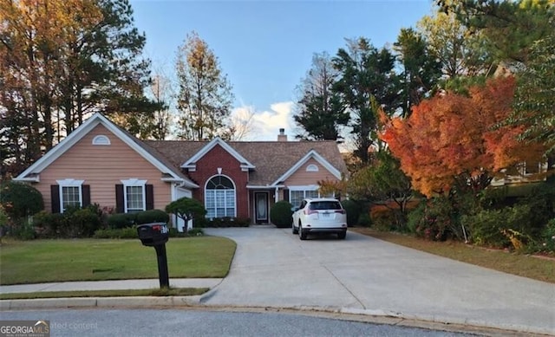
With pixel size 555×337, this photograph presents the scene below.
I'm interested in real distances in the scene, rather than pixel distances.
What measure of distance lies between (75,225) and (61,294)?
41.6 ft

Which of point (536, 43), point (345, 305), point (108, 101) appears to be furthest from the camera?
point (108, 101)

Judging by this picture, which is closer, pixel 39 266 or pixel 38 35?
pixel 39 266

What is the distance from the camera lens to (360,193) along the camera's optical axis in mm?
19953

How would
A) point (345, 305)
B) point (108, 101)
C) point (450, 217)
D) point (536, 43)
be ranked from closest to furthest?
point (345, 305)
point (536, 43)
point (450, 217)
point (108, 101)

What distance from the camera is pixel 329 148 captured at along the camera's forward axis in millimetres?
30375

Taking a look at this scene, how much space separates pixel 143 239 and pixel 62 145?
52.6 ft

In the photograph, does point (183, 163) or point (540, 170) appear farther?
point (183, 163)

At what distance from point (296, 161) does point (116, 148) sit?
40.8 feet

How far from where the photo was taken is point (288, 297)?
6.98 metres

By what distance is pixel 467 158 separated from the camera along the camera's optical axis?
476 inches

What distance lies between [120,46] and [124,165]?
15553 mm

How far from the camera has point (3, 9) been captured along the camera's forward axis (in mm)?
27672

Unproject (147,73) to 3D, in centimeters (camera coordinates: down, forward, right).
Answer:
(-802, 3328, -1090)

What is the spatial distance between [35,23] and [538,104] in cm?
3194

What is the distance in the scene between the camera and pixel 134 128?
3453 centimetres

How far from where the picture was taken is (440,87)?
19.6 m

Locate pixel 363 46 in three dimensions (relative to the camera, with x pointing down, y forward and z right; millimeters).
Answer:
(-12775, 41375, 9015)

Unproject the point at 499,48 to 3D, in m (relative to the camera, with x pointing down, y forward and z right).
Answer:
(-3.91, 12.93, 7.23)

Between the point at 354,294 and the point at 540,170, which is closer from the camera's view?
the point at 354,294

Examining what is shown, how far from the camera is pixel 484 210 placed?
1266cm

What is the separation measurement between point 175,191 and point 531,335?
18393 mm

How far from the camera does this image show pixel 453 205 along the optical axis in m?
14.3
